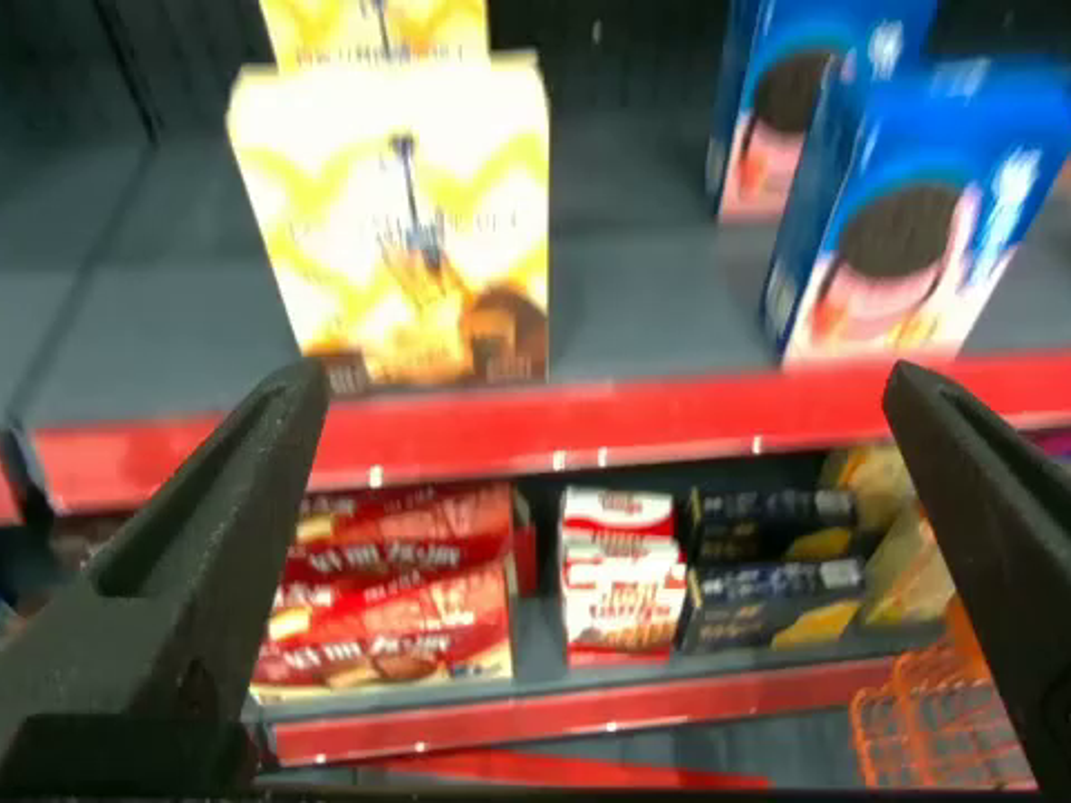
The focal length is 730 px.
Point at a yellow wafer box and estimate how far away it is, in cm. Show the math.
Location: (391, 155)
Endpoints: (262, 233), (547, 221)
Apparent span = √((547 - 262)² + (233 - 221)²) = 285 px
Real span ≈ 10.9 cm
Depth = focal length × real span / apparent span = 730 × 10.9 / 285 = 27.9 cm
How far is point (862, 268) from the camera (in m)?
0.322
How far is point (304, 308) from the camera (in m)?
0.309
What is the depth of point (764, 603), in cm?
63.3
